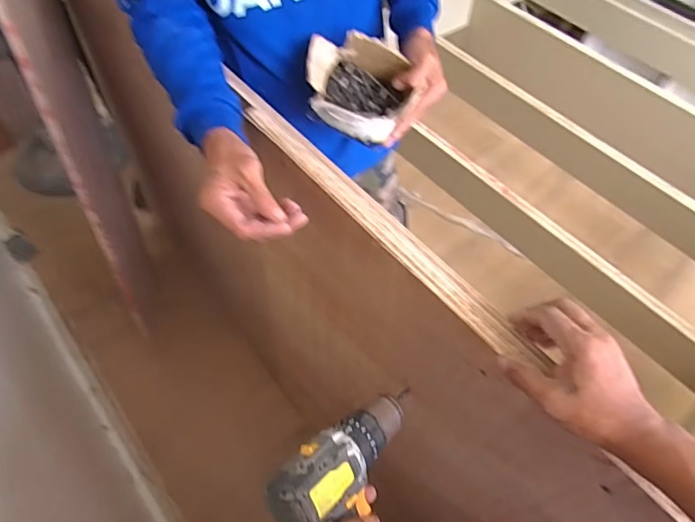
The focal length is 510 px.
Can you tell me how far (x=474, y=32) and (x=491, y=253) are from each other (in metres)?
0.998

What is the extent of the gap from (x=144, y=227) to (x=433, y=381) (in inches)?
53.00

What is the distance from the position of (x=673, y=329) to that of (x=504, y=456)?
0.915 metres

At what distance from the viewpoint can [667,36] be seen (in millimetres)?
2052

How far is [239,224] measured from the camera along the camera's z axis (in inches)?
21.59

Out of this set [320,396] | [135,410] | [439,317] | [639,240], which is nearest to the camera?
[439,317]

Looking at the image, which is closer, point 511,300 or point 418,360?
point 418,360

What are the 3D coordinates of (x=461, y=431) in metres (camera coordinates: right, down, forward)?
(0.148, 0.221, 0.658)

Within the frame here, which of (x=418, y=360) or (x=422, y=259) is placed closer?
(x=422, y=259)

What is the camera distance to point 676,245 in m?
1.647

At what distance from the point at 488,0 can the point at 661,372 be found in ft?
5.251

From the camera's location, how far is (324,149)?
88.4cm

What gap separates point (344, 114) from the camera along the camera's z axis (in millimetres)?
706

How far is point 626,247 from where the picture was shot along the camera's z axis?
6.118ft

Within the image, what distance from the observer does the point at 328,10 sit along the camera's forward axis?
0.719 metres

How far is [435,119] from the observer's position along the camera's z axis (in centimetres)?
209.3

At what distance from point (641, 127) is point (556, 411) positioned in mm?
1874

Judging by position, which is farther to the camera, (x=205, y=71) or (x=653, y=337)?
(x=653, y=337)

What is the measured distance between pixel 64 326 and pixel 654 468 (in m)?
1.663

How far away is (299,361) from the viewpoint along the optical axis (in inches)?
43.82

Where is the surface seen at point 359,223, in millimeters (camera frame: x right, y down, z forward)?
(13, -43, 579)

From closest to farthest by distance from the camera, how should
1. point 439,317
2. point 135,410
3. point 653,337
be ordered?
point 439,317, point 653,337, point 135,410

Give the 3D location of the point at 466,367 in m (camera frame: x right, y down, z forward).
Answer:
(0.131, 0.117, 0.557)
